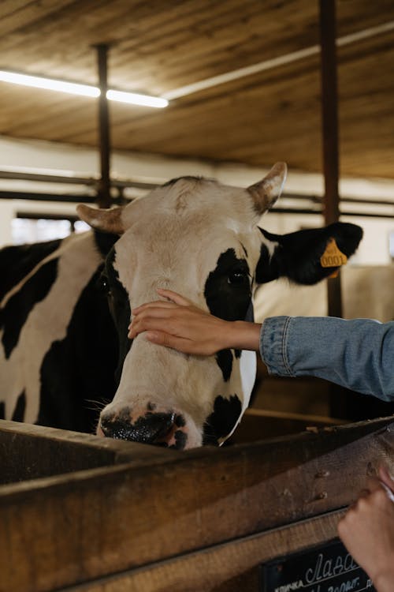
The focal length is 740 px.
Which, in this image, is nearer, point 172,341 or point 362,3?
point 172,341

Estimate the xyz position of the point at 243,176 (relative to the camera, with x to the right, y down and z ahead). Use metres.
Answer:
(0.59, -1.51, 9.33)

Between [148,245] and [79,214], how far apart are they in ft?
1.45

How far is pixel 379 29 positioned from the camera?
3951 mm

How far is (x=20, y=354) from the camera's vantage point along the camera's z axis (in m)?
2.47

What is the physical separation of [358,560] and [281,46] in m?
3.74

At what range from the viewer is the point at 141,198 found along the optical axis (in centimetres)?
211

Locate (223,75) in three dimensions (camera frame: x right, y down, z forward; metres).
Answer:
(0.17, -1.44, 4.80)

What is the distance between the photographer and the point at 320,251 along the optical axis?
2191 millimetres

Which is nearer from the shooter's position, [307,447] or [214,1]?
[307,447]

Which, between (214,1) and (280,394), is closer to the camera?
(214,1)

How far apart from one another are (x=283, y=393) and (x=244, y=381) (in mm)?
3046

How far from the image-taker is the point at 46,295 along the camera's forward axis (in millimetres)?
2537

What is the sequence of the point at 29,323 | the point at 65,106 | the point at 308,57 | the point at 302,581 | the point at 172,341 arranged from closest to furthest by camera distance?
the point at 302,581
the point at 172,341
the point at 29,323
the point at 308,57
the point at 65,106

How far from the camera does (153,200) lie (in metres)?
2.05

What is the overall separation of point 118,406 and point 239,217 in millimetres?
730

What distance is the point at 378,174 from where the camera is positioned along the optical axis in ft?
32.3

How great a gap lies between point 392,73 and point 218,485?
4643 millimetres

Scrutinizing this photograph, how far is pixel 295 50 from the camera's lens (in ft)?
14.0

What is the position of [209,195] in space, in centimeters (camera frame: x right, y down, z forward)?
(3, -28, 202)

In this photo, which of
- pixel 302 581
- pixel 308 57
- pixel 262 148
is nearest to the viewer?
pixel 302 581

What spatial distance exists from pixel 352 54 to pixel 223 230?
3.01 m

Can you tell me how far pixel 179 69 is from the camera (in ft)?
15.0
